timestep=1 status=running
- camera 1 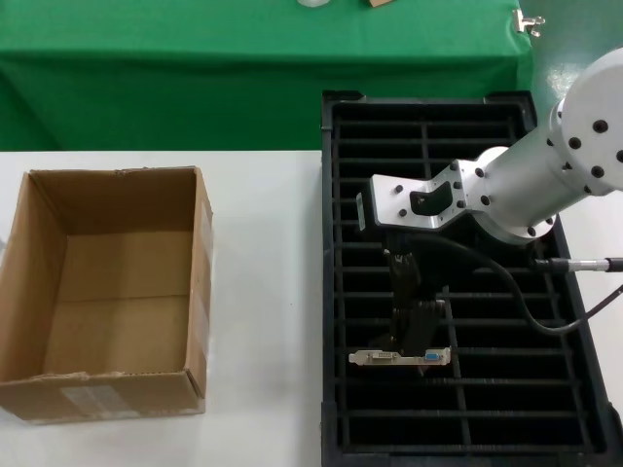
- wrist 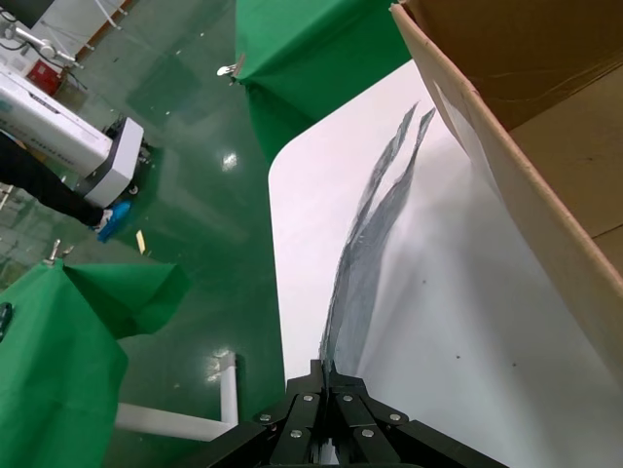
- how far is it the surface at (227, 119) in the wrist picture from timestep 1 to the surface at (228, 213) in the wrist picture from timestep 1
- About 0.79 m.
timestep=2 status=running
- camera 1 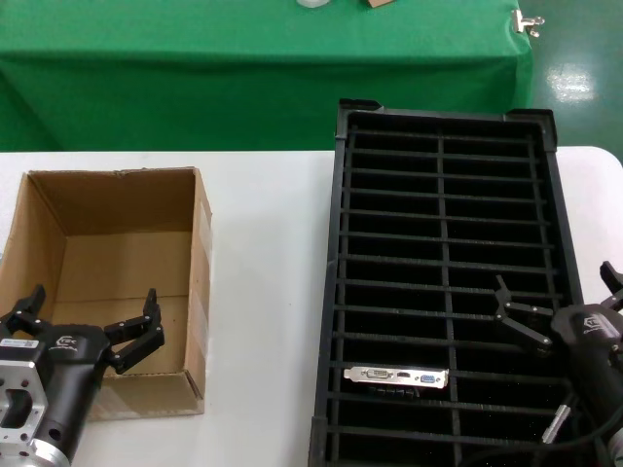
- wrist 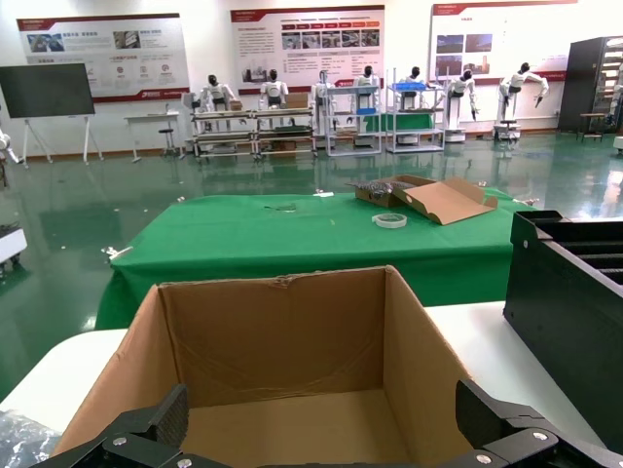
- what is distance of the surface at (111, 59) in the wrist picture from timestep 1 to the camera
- About 4.98 m.
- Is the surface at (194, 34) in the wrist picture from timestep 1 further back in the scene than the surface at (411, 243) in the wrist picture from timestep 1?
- Yes.
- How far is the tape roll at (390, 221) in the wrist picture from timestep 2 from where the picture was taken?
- About 1.08 m.
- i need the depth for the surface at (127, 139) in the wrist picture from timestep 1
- About 2.71 m.
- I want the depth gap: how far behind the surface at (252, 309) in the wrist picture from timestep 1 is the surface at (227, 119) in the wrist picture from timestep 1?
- About 0.94 m.
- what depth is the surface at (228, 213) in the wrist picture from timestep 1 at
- About 1.88 m.
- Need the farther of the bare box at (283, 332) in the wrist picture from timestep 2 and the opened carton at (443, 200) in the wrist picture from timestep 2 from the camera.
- The opened carton.
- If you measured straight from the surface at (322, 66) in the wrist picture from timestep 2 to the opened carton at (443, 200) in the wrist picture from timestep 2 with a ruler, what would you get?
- About 6.41 m.
